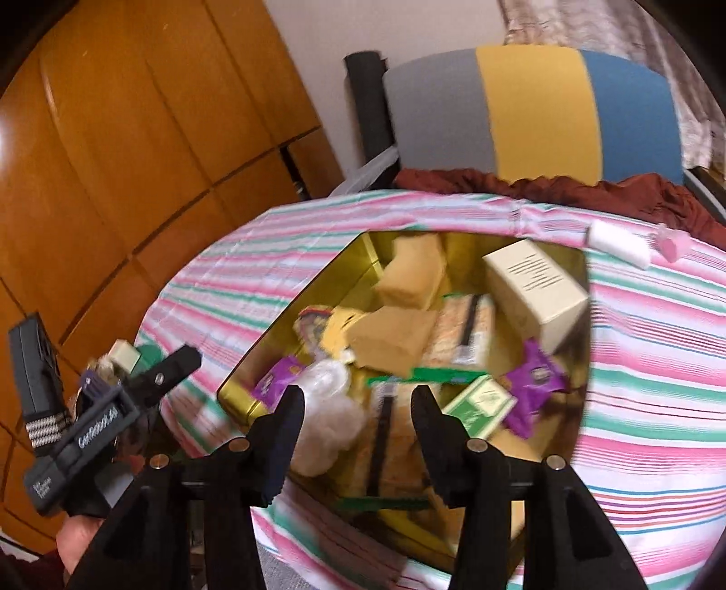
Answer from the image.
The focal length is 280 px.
- the spot at 510,316 or the cream box at 536,282 farther away: The spot at 510,316
- estimated depth of the gold tin at 241,395: 253 millimeters
- the green-and-white packet at 481,404 depth (from camera): 157 millimeters
- the purple snack packet at 277,377 or the spot at 517,273 in front: The spot at 517,273
- depth of the yellow printed wrapper at 331,329: 253 millimeters
